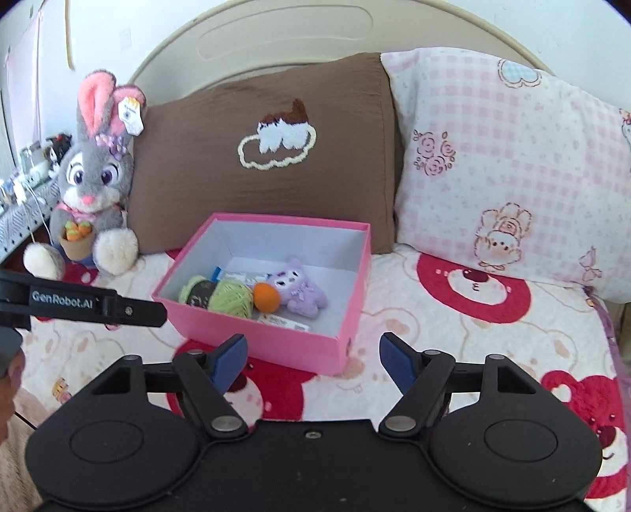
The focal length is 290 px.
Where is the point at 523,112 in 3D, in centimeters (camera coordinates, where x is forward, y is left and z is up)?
(31.2, -32.3, 24.7)

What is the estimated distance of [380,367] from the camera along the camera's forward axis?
0.385 metres

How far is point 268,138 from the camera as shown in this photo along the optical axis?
472 millimetres

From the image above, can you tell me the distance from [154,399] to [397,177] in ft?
1.773

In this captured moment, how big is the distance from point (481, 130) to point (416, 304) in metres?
0.299

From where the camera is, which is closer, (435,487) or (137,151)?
(435,487)

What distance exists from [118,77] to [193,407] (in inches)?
39.76

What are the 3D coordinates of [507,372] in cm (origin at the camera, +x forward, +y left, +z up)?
(7.5, -6.2, -3.2)

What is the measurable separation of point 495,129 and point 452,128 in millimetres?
72

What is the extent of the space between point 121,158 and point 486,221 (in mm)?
778

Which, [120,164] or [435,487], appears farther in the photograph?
[120,164]

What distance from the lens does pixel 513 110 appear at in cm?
31.9

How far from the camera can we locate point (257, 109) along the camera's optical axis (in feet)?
1.564

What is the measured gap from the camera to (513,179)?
37.5cm

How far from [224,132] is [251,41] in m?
0.222

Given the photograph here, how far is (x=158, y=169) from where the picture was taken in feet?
1.862

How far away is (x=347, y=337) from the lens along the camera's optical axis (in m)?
0.356

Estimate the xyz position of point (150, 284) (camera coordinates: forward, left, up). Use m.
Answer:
(0.561, 0.345, -0.025)

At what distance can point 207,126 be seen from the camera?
0.519m

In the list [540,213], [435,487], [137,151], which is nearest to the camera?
[435,487]

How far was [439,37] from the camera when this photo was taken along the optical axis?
351 mm

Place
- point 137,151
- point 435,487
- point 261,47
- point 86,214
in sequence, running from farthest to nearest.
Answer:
point 137,151
point 86,214
point 261,47
point 435,487

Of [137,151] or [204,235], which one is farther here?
[137,151]
